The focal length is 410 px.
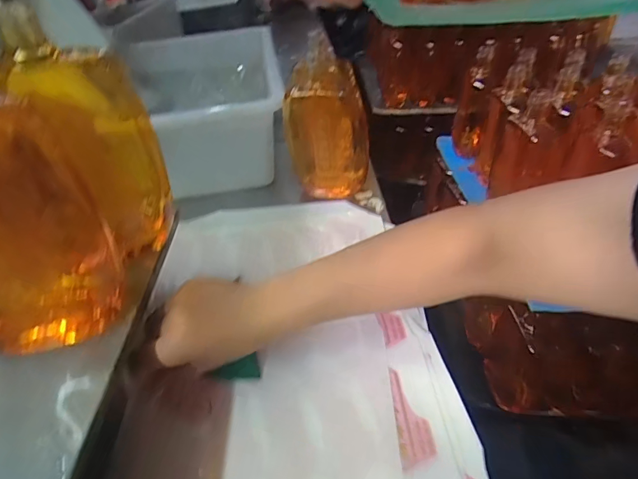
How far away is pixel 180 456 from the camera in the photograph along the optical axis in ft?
1.12

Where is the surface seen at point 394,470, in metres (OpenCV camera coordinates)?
(0.057, 0.177, 0.315)

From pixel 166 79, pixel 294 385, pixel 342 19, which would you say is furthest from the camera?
pixel 342 19

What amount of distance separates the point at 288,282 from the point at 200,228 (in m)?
0.28

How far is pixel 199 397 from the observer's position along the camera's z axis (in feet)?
1.21

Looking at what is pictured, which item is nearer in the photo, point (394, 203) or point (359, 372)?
point (359, 372)

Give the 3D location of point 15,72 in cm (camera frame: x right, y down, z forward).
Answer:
(-19.1, -10.5, 26.0)

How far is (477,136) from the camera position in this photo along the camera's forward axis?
2.696 feet

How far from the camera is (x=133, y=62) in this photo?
118.2 cm

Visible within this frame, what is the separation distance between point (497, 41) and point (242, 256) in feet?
2.61

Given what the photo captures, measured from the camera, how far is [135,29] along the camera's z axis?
4.221 feet

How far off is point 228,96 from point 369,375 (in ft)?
3.57

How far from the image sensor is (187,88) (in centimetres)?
125.5

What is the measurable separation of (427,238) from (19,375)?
0.979 feet

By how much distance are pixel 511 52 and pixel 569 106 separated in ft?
1.39

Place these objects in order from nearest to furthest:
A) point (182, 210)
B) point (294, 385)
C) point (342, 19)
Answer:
point (294, 385) < point (182, 210) < point (342, 19)

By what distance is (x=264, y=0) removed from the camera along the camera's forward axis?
187.2 cm

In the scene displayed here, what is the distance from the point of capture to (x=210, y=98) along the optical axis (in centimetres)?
132.6

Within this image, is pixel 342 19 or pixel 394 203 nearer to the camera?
pixel 394 203

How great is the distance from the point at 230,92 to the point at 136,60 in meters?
0.27

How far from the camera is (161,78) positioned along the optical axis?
1.24 metres

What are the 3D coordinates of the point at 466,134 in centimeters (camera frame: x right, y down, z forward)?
(29.9, -21.2, 84.6)

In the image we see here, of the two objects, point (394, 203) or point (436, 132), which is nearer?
point (436, 132)
